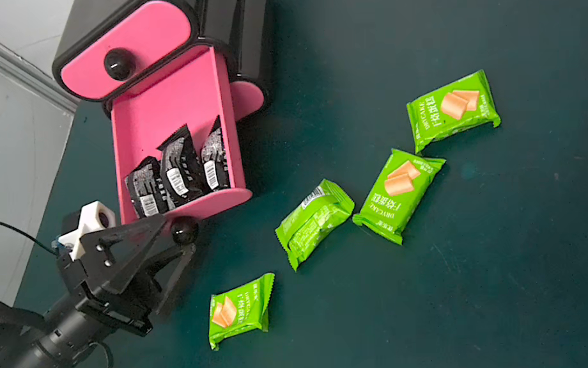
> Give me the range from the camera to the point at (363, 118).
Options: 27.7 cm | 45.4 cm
45.4 cm
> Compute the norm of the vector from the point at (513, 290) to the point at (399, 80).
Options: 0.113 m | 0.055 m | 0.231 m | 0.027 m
0.231 m
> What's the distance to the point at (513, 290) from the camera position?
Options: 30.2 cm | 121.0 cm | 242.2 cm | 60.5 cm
30.2 cm
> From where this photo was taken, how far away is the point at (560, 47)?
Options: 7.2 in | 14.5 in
14.5 in
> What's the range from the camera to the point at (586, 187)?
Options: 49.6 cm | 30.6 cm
30.6 cm
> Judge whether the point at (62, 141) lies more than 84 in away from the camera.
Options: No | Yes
No
